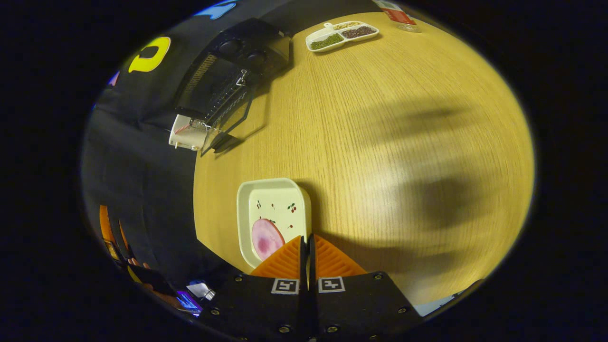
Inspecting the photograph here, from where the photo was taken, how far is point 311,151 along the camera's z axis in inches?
7.02

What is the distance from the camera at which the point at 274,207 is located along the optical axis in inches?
7.41

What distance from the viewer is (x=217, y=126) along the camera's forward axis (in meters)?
0.33

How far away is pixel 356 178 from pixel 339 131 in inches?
2.46

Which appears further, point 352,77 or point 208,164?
point 208,164

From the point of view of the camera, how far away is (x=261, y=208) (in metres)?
0.20

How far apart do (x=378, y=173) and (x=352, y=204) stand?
0.135 ft

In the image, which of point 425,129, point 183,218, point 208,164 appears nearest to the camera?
point 425,129

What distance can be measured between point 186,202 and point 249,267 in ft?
2.25

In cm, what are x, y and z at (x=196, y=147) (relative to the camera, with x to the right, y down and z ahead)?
(-44.9, -12.6, 50.4)

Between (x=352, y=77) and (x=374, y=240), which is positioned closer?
(x=374, y=240)

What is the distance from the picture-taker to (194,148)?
0.50m

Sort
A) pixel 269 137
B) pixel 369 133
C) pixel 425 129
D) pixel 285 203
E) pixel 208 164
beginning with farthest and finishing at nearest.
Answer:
pixel 208 164 → pixel 269 137 → pixel 285 203 → pixel 369 133 → pixel 425 129

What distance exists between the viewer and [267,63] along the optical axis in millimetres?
210

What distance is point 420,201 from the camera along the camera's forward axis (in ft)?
0.32

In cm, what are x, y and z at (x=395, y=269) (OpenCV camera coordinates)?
(8.4, 10.1, 9.6)

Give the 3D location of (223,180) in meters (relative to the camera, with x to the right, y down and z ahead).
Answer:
(-0.200, 0.016, 0.334)

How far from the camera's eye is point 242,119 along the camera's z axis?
0.711ft

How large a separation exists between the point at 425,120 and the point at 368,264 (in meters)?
0.17

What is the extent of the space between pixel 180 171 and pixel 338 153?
0.85m

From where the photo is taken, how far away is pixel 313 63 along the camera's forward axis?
0.20 metres

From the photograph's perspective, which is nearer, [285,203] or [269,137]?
[285,203]

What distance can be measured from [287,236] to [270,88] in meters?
0.31
